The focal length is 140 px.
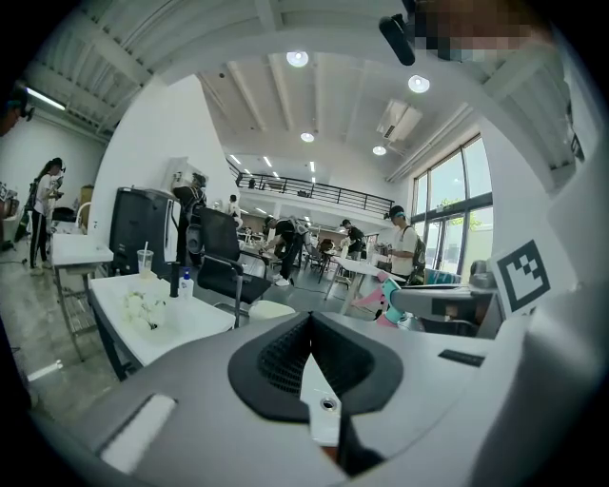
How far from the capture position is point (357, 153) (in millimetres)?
5633

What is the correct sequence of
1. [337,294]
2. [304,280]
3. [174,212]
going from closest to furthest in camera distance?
[174,212]
[337,294]
[304,280]

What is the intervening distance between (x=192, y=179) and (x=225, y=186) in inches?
56.78

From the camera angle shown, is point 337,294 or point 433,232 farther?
point 433,232

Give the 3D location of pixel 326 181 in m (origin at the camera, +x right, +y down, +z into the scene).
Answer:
(0.926, -2.884, 6.380)

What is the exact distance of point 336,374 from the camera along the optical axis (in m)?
0.07

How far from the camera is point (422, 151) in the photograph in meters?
3.51

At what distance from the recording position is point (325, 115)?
448.2 centimetres

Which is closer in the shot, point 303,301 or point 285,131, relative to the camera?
point 303,301

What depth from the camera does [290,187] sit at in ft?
21.10

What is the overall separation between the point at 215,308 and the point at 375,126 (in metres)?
6.63

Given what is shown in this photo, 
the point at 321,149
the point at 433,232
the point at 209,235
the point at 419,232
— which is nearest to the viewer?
the point at 209,235

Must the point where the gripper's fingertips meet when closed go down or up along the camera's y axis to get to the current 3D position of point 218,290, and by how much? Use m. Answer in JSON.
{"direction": "down", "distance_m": 0.275}

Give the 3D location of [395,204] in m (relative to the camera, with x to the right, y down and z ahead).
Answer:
(3.980, -1.711, 5.795)

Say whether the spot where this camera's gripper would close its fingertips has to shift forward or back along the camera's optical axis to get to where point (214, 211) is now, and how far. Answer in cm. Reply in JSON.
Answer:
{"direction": "forward", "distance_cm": 94.4}

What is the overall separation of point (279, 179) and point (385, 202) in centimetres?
500.8

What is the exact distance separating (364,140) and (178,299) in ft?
23.34

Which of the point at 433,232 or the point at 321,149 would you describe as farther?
the point at 321,149

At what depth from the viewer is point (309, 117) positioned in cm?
479.6

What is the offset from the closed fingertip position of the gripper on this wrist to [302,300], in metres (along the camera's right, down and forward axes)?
(-0.081, 0.812, 1.971)

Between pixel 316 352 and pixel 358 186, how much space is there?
6761 millimetres

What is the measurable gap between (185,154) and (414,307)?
11.781 feet

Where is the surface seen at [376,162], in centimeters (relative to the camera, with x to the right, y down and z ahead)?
(314.3, -366.9, 567.1)

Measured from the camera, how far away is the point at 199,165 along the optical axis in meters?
2.48

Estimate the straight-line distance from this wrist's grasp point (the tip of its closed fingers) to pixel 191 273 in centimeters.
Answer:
259.1

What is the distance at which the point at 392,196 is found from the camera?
5.88m

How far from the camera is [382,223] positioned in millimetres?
5648
